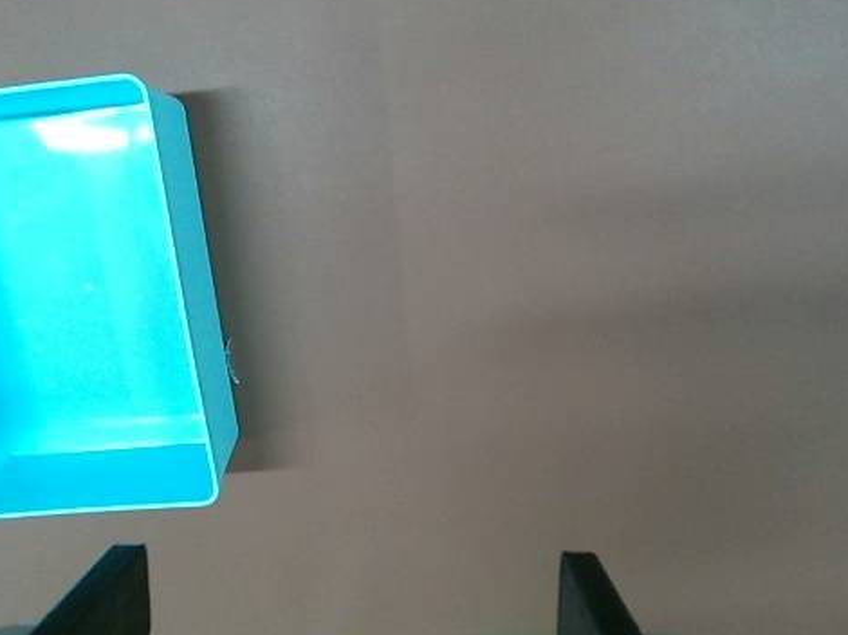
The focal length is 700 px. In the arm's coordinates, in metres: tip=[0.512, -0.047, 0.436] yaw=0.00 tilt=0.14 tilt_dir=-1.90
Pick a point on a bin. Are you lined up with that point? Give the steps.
Bin: at (195, 285)
Going straight down, the gripper lands at: (410, 287)
Offset right in the image ~ -0.166 m
Offset up in the image ~ 0.012 m
Image right, in the arm's axes = (cos(yaw), sin(yaw)) = (cos(0.00), sin(0.00)) = (1.000, 0.000)
Image up, in the arm's axes = (-sin(yaw), cos(yaw)) = (0.000, 1.000)
Move = offset right * image right + offset up * image up = -0.166 * (1.000, 0.000) + 0.012 * (0.000, 1.000) = (-0.166, 0.012) m
Goal = tip + move = (0.512, -0.047) + (-0.166, 0.012) = (0.346, -0.035) m
Distance to move = sqrt((-0.166)**2 + 0.012**2) = 0.166 m
Lined up (within 0.02 m)? 0.166 >= 0.02, so no
